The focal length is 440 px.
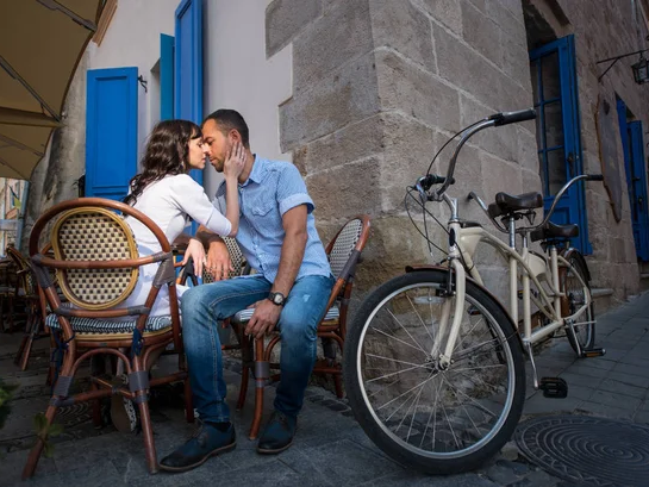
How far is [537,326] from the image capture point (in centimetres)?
248

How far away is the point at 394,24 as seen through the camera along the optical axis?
7.63 feet

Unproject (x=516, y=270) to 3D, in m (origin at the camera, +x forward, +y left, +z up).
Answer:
(2.16, -0.95, -0.14)

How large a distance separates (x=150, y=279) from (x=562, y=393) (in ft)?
6.28

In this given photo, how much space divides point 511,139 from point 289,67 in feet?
5.61

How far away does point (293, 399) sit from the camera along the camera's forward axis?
1.75m

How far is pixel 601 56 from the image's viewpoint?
6292mm

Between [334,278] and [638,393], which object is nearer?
[334,278]

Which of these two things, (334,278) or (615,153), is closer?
(334,278)

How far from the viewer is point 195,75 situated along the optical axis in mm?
4006

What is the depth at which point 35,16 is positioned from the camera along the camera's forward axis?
320 centimetres

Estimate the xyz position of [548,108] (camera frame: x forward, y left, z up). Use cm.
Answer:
(537, -276, 166)

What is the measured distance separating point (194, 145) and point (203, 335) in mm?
949

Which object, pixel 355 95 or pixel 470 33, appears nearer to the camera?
pixel 355 95

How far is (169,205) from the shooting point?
186cm

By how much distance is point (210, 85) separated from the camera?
402cm

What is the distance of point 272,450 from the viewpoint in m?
1.62

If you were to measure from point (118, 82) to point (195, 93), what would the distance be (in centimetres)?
226

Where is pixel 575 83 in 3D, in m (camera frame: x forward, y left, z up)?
(4.99, -2.88, 1.83)

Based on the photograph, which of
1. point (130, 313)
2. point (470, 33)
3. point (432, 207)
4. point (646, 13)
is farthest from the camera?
point (646, 13)

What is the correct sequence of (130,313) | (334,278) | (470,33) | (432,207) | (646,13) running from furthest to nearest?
(646,13) > (470,33) > (432,207) > (334,278) > (130,313)

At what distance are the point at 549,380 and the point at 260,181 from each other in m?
1.65

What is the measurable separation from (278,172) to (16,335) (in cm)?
457
